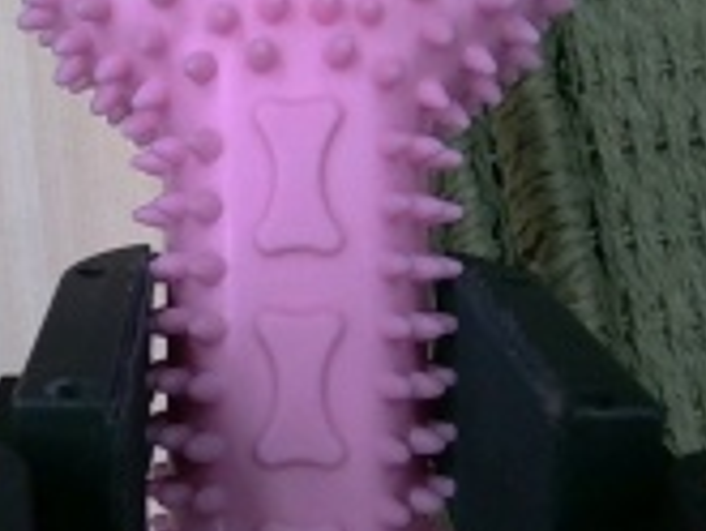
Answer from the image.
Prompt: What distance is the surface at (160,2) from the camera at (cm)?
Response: approximately 8.0 cm

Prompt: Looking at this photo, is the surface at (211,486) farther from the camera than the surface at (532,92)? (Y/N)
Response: N

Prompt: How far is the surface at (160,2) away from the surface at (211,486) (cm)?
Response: approximately 4.2 cm

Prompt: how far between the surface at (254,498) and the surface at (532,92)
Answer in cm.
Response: approximately 21.8 cm

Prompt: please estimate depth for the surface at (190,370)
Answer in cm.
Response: approximately 8.0 cm

